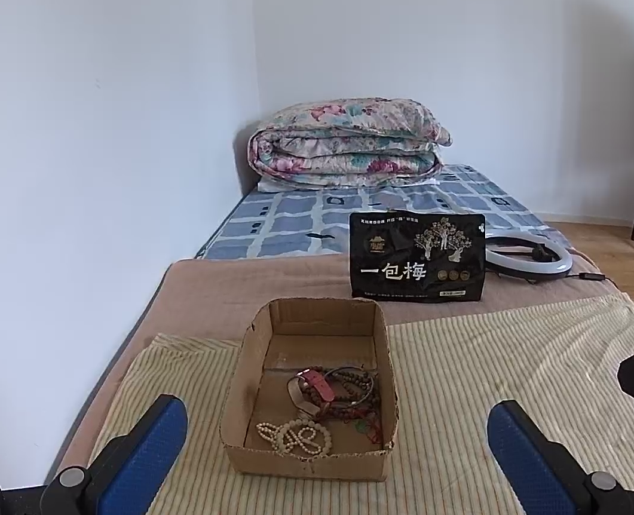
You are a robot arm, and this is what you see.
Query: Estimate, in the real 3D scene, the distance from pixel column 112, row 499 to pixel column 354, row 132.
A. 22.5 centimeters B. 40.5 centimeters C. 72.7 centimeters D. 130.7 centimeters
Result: D.
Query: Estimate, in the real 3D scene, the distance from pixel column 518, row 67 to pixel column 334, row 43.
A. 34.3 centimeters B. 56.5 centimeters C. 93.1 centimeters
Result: C.
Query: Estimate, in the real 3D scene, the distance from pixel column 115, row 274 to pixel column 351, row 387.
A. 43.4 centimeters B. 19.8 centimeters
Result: A.
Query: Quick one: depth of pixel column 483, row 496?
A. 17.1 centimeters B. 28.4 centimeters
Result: B.
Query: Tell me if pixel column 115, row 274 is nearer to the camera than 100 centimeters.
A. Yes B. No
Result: A.
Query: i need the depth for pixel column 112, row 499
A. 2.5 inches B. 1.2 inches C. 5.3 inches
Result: A.
